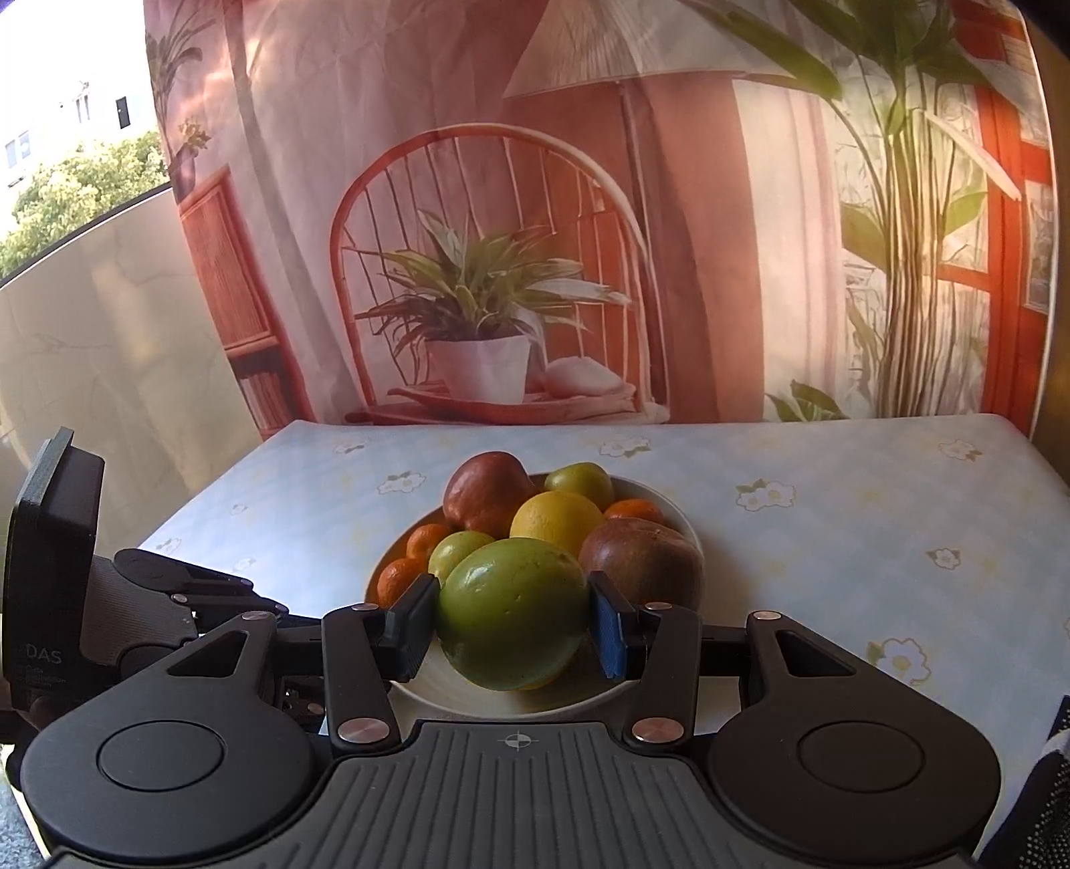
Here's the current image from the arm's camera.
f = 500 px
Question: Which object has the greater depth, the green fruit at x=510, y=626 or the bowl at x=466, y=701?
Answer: the bowl

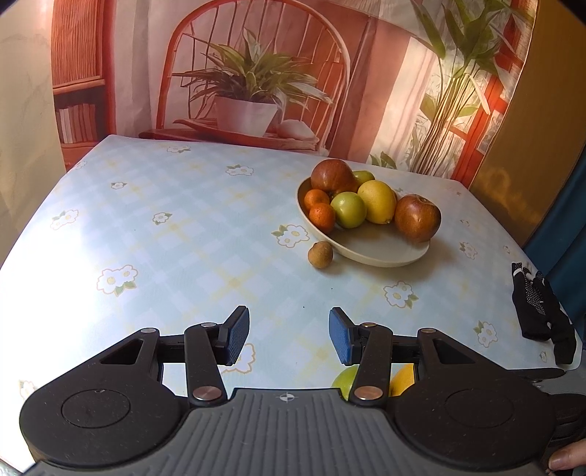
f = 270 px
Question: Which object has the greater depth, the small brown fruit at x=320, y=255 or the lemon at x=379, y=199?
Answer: the lemon

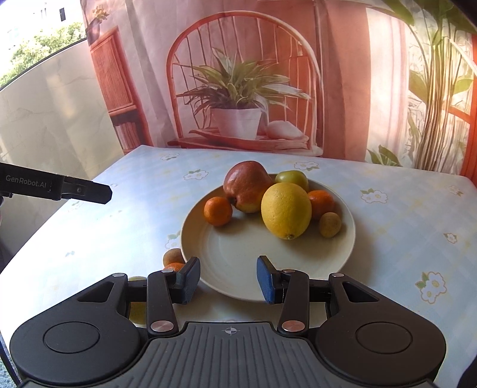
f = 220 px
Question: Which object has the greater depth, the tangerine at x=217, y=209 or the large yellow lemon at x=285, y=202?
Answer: the tangerine

